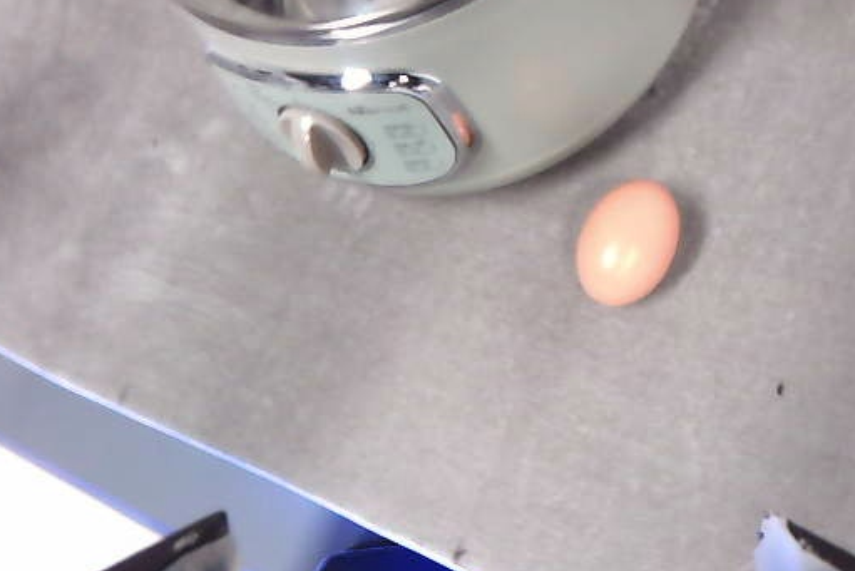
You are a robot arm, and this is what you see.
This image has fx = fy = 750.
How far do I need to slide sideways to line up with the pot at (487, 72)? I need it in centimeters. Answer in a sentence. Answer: I'd say 0.4 cm to the left.
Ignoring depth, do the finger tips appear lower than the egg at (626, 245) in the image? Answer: Yes.
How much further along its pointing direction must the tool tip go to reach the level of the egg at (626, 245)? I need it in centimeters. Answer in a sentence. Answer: It's 21.4 cm.
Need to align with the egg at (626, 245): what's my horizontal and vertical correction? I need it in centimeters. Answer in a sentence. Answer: That's 5.6 cm to the right and 1.1 cm up.
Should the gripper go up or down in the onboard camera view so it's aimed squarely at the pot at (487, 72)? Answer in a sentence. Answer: That's a move up.
